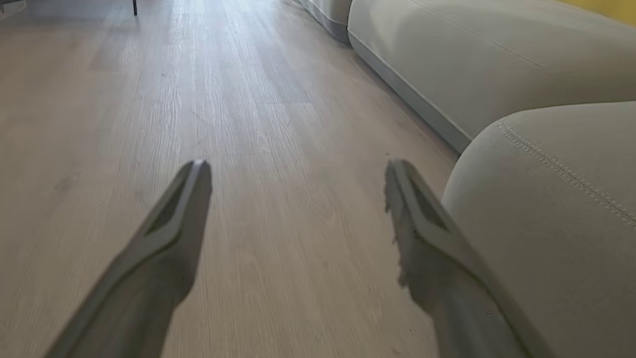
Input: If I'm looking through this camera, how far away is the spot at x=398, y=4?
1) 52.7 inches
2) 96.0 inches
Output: 1)
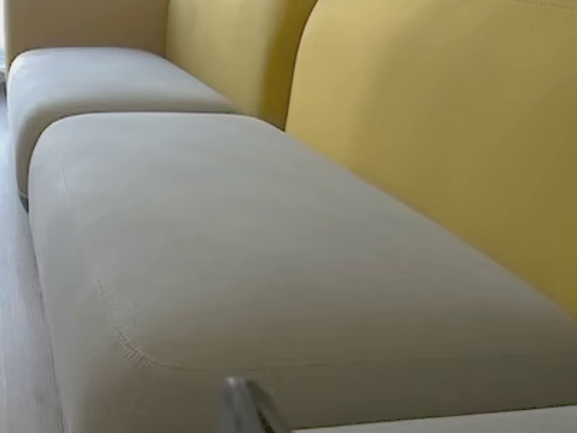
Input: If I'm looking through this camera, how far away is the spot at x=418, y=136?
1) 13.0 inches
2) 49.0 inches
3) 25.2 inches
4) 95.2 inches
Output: 2)
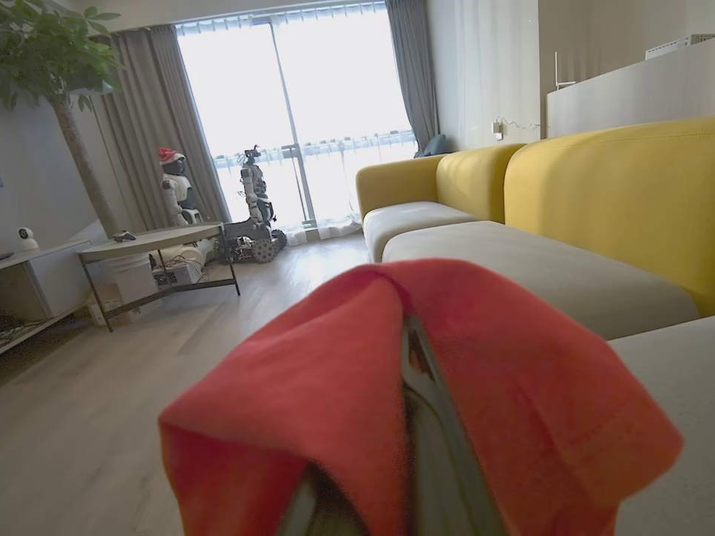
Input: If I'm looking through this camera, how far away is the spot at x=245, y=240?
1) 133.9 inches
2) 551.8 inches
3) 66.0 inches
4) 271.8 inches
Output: 1)
